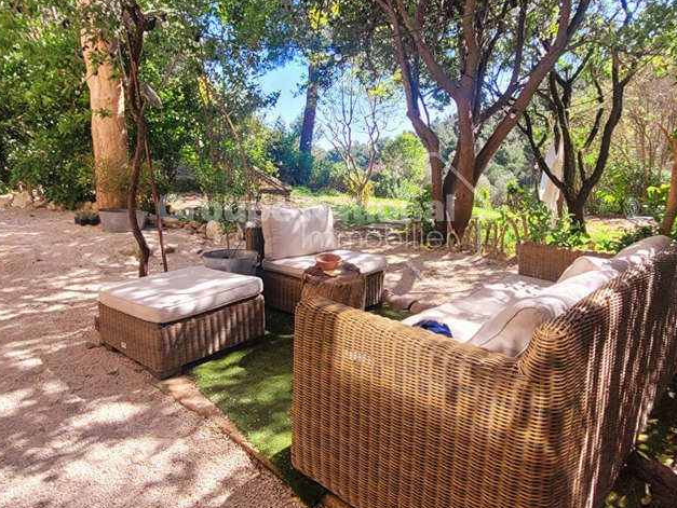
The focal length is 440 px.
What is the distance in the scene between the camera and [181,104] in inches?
295

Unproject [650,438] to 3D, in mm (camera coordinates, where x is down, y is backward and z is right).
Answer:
(854, -2236, 1461)

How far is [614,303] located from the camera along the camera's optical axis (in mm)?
1366

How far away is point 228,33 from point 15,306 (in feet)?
16.3

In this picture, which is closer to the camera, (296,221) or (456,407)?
(456,407)

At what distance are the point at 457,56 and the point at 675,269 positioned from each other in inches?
215

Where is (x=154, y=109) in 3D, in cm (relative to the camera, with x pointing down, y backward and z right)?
(-251, -730, -317)

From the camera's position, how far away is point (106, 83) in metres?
6.51

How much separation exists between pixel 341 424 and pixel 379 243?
5133 millimetres

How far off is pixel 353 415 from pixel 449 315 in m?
1.10

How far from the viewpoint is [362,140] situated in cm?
1358

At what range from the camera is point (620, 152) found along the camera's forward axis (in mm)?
10402

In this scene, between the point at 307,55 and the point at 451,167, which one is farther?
the point at 307,55

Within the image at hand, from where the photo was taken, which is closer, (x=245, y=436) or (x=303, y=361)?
(x=303, y=361)

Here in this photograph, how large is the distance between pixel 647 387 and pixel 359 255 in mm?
2222

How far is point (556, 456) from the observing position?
3.81ft

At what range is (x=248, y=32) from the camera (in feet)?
21.1

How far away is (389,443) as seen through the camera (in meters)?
1.47

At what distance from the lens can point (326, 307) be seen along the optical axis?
153 centimetres

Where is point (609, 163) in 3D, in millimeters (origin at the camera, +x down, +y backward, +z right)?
(-2116, -10191, 6107)

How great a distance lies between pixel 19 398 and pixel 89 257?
9.99 ft

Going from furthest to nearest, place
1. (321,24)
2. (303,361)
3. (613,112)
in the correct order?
(321,24) → (613,112) → (303,361)

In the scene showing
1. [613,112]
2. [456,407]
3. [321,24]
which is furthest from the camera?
[321,24]
